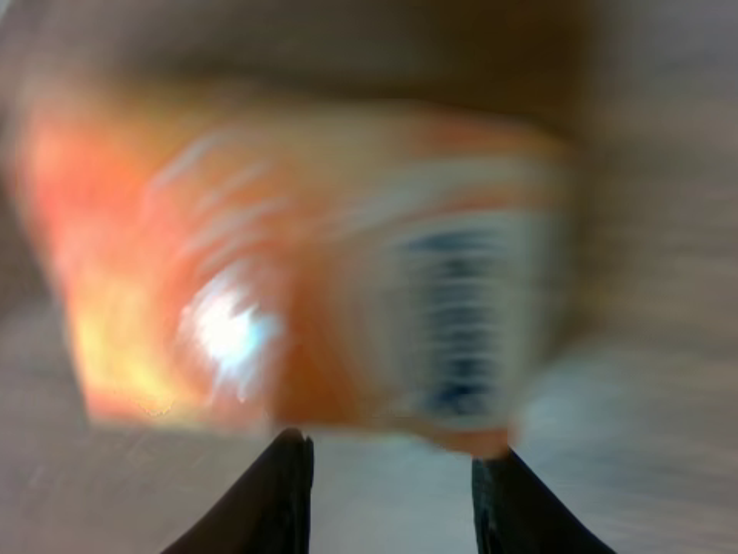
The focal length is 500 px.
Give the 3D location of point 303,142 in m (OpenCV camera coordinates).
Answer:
(-0.010, -0.022, 0.081)

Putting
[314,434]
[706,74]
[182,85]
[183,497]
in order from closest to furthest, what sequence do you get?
[706,74] → [182,85] → [314,434] → [183,497]

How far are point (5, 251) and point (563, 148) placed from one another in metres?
0.12

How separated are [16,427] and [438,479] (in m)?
0.12

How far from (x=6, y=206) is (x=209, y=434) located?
0.07 meters

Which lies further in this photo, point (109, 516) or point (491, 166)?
point (109, 516)

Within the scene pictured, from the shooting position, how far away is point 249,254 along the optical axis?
0.09 meters

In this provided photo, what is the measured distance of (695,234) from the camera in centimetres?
7.8

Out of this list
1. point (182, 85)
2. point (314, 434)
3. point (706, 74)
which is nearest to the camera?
point (706, 74)

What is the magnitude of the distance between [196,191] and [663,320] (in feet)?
0.28

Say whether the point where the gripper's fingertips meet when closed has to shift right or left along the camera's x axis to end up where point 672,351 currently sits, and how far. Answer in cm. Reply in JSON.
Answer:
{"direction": "right", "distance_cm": 5.0}

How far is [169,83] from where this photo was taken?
0.09 m

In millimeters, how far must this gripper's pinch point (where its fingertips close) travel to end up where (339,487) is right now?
41

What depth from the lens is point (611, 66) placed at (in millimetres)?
71

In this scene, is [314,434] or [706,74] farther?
[314,434]

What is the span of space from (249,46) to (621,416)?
98 millimetres

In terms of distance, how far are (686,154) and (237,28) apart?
7.5 cm

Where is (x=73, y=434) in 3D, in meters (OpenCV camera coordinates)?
(-0.082, 0.044, 0.145)

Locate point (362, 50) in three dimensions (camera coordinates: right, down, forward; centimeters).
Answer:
(-0.1, -3.6, 7.9)

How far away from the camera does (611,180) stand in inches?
3.08

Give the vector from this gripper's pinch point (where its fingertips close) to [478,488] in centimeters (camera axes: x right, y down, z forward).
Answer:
(1.4, 0.5, -0.3)

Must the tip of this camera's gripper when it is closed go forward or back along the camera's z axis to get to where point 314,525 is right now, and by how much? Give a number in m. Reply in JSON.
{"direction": "forward", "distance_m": 0.043}

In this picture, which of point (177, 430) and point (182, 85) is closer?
point (182, 85)

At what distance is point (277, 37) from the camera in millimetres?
82

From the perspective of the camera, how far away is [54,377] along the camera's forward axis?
0.14m

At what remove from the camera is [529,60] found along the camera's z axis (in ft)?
0.24

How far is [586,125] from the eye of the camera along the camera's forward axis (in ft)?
0.25
